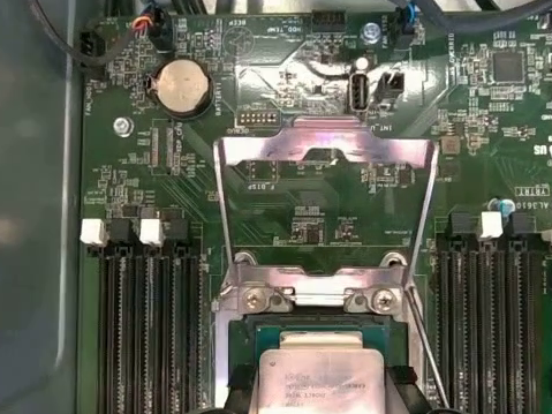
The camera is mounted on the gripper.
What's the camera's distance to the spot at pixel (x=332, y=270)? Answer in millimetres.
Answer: 168 mm
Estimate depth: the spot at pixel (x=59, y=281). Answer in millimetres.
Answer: 167 mm
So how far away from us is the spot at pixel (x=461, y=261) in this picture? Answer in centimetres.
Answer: 16.3 cm
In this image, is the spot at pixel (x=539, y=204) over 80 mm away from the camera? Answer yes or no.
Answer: Yes
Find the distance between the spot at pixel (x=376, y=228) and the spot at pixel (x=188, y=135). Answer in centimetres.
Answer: 7.9 cm
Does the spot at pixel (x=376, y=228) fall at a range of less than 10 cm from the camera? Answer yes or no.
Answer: No
